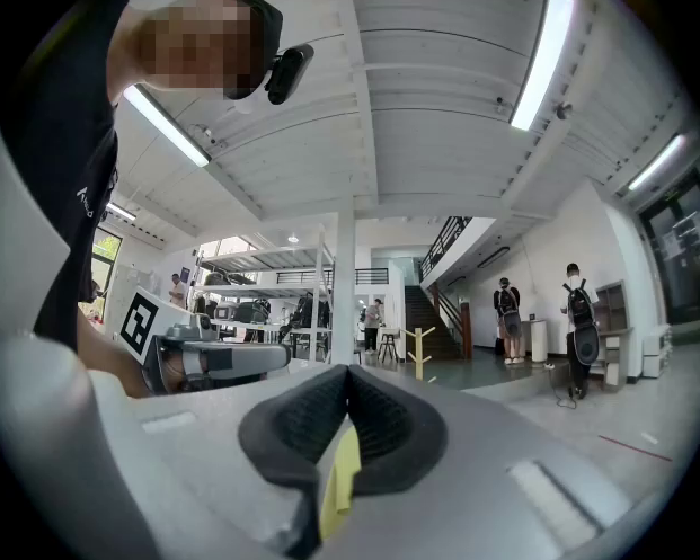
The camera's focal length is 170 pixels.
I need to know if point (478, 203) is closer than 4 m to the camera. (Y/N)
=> Y
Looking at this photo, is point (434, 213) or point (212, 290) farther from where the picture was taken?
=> point (434, 213)
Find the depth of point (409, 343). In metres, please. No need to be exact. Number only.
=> 3.8
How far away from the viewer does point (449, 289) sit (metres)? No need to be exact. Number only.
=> 6.5
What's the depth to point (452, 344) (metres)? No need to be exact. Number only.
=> 4.0
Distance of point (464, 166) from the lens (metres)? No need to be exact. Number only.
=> 1.7
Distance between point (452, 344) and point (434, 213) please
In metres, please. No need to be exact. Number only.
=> 3.5
